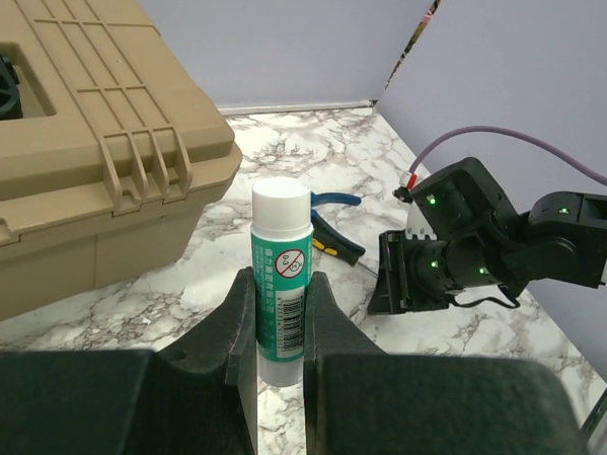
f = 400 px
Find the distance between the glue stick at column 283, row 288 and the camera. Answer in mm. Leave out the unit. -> 123
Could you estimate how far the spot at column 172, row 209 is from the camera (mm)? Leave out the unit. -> 330
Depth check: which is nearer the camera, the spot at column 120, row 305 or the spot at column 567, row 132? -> spot at column 120, row 305
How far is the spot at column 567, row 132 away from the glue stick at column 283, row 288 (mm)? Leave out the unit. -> 735
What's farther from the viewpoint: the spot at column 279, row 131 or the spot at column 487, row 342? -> spot at column 279, row 131
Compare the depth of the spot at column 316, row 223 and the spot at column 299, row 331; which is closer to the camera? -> spot at column 299, row 331
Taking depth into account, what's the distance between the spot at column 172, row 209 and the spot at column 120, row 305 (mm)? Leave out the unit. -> 165
